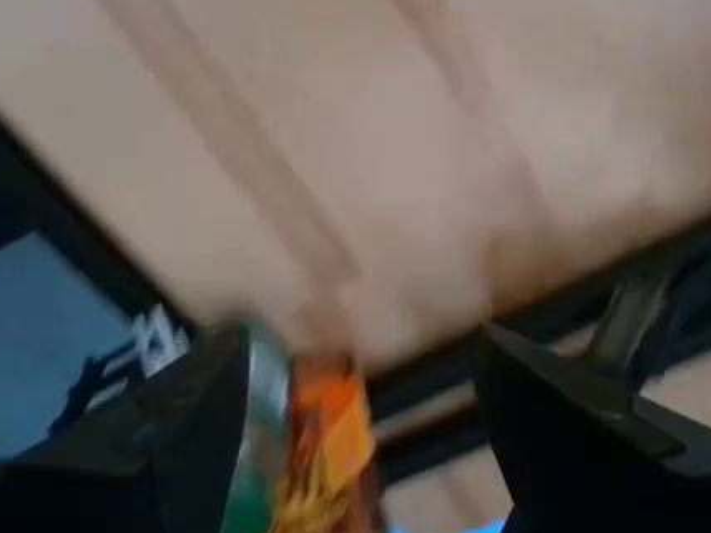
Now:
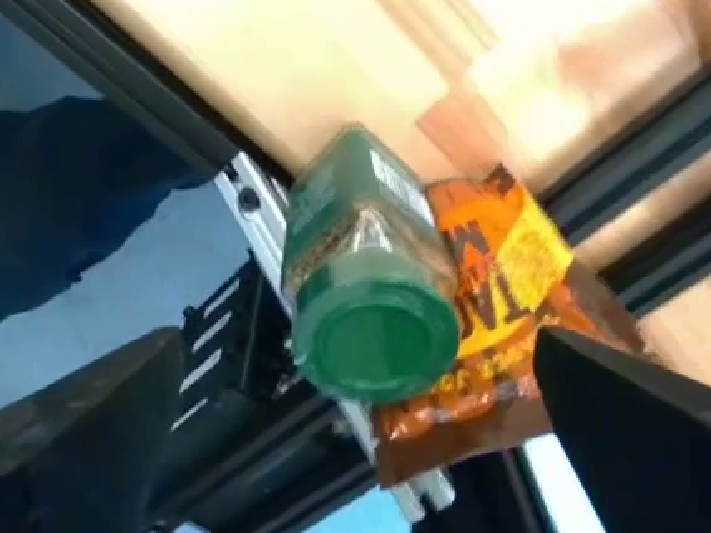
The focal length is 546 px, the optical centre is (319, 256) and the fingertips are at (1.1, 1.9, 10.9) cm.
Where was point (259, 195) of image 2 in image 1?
[165, 343]
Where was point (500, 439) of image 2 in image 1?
out of view
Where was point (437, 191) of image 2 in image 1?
[301, 362]
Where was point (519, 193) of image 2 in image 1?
[355, 383]
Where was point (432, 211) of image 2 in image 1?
[290, 390]
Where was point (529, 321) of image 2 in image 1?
[329, 500]
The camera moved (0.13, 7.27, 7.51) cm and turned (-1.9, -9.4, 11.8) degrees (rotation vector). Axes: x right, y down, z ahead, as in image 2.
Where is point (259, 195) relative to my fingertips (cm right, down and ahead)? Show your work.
Match in image 1: (165, 343)
Lens distortion: small
Without the rotation = (165, 343) rotated by (1.9, 9.4, -11.8) degrees = (276, 342)
Disparity in y = 342 − 195 = 147 px
Pixels from centre = 342 − 256 = 86 px
Depth = (focal length × move down − pixels from centre × move ahead) ÷ disparity = (546 × 7.27 − 86 × 7.51) ÷ 147 = (3969.42 − 645.86) ÷ 147 = 3323.56 ÷ 147 = 22.6 cm
Right of the camera = (x − centre x) × depth ÷ focal length = (259 − 319) × 22.6 ÷ 546 = -2.5 cm
Down from the camera = (y − centre y) × depth ÷ focal length = (195 − 256) × 22.6 ÷ 546 = -2.5 cm
From the fingertips = (right, down, depth) − fingertips = (-2.5, -2.5, 22.6) − (1.1, 1.9, 10.9) = (-3.6, -4.4, 11.7) cm
Between the fingers? no
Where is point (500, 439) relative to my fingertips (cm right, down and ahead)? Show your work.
Match in image 1: out of view, so can't triangulate
Depth by eye ≈ 14.1 cm
Right of the camera = (x − centre x) × depth ÷ focal length = (500 − 319) × 14.1 ÷ 546 = 4.7 cm
Down from the camera = (y − centre y) × depth ÷ focal length = (439 − 256) × 14.1 ÷ 546 = 4.7 cm
From the fingertips = (right, down, depth) − fingertips = (4.7, 4.7, 14.1) − (1.1, 1.9, 10.9) = (3.6, 2.8, 3.2) cm
Between the fingers? no
